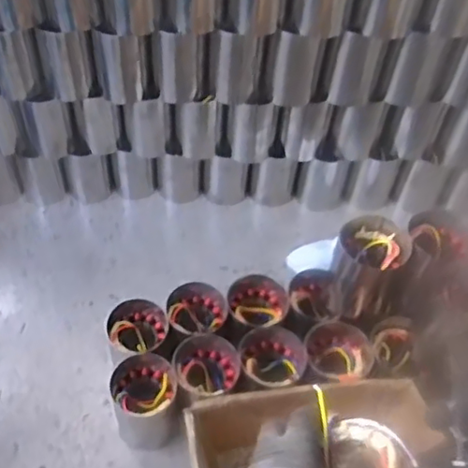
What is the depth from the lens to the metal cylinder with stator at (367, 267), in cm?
84.3
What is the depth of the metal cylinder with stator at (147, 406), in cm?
86.6
